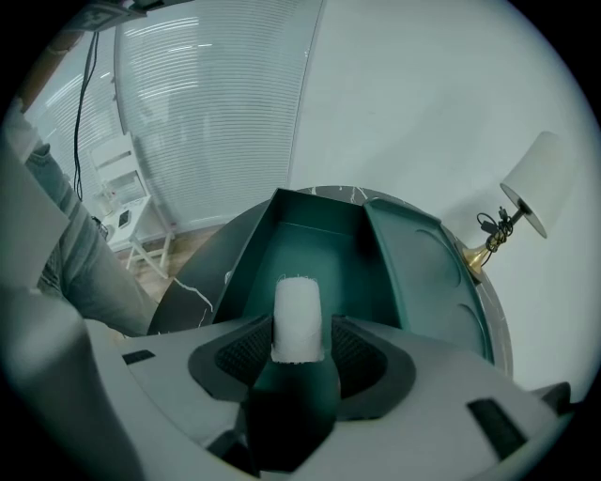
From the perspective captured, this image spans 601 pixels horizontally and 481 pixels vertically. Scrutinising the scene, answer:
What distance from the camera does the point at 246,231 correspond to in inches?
6.90

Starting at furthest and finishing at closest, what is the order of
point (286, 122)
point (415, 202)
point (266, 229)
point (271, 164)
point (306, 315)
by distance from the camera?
point (271, 164) > point (286, 122) > point (415, 202) > point (266, 229) > point (306, 315)

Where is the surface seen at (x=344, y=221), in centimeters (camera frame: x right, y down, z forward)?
(5.8, -2.6, 18.4)

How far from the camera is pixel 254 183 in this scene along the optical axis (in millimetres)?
928

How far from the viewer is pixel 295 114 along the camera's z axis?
69.0 cm

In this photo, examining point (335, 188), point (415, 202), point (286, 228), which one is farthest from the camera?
point (415, 202)

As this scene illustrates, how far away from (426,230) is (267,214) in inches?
8.50

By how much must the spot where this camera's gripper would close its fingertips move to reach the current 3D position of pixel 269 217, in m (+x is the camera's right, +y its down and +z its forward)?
(-0.026, -0.078, 0.043)

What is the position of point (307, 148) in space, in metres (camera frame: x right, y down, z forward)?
(0.048, -0.643, 0.888)

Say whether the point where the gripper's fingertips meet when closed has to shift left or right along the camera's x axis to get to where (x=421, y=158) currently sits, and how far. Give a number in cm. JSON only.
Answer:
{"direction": "right", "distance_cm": 57.7}

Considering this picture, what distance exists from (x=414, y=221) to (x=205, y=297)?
10.63 inches

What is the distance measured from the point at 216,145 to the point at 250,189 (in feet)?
1.20

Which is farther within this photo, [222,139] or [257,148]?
[257,148]

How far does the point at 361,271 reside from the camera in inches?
6.54

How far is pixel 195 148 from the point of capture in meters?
0.61

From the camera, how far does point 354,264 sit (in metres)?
0.17

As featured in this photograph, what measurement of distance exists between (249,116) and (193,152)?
0.38m

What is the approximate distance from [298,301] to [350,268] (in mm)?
98

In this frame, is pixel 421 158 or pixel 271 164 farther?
pixel 271 164

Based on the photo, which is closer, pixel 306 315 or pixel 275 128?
pixel 306 315

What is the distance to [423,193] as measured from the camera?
1.768ft

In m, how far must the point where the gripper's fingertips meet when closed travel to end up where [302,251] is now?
0.08

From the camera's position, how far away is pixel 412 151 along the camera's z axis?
51.4 centimetres

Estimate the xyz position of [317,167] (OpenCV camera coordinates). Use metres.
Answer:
(0.134, -0.572, 1.030)

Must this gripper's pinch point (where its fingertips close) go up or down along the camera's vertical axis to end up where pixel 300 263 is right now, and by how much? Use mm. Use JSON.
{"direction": "up", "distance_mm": 27}

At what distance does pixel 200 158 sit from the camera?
0.66m

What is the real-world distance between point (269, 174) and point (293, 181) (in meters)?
0.20
